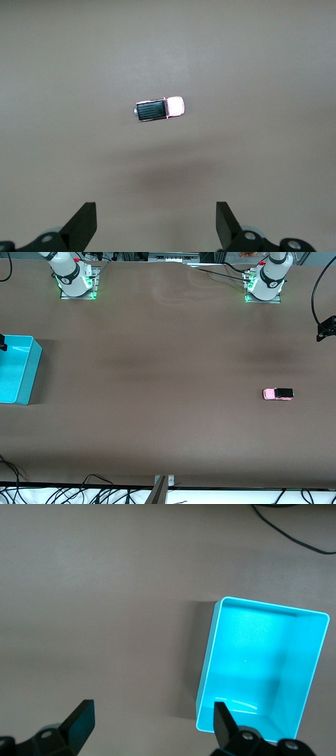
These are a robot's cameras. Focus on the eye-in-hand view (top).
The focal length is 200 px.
Input: How far apart, point to point, are the spot at column 279, row 88 and the jeep at column 159, row 109 (meters)? No need to be exact.
Output: Roughly 0.34 m
Input: How far apart, point to point, are the spot at column 211, row 174 and the spot at column 7, row 177 (meters)? No need to be exact.
Output: Roughly 0.60 m
Input: How far apart, point to point, are the spot at column 244, row 142 and the spot at column 33, row 53 (meters)? No need to be exact.
Output: Roughly 0.63 m
Input: How far apart, point to point, are the spot at column 325, row 66 and the spot at column 84, row 193 (meters)? No need to be exact.
Output: Roughly 0.77 m
Input: From the camera, how far is the jeep at column 159, row 109 (meters)? No need to be exact.
Output: Roughly 0.53 m
Input: Find the distance between the spot at column 33, row 53 and the camera. I need it in meters. No need to be exact.
Output: Roughly 0.54 m
Input: The spot at column 244, row 142: less than 0.9 m from camera? Write 1 for yes and 0 for no.
Output: 1
